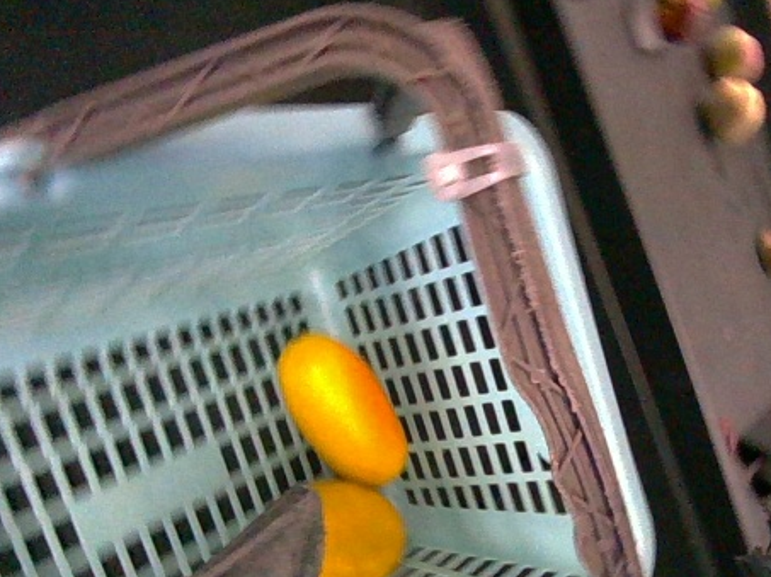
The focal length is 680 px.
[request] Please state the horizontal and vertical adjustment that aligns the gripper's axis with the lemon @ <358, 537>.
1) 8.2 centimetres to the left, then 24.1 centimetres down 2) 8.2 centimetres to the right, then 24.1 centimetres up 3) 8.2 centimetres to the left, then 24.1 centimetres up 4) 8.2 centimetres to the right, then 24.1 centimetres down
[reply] 1
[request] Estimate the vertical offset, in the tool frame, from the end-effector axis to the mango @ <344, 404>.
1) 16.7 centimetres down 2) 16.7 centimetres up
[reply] 1
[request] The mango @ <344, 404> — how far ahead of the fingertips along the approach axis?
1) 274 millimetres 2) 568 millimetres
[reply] 1
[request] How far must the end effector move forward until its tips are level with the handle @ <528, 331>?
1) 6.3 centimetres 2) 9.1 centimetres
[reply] 2
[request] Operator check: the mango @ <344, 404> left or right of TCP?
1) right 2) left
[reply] 2
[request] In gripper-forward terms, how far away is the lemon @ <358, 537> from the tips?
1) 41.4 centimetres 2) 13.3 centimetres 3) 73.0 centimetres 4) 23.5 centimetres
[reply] 4
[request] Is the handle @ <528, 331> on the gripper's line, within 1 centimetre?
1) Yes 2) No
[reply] 2
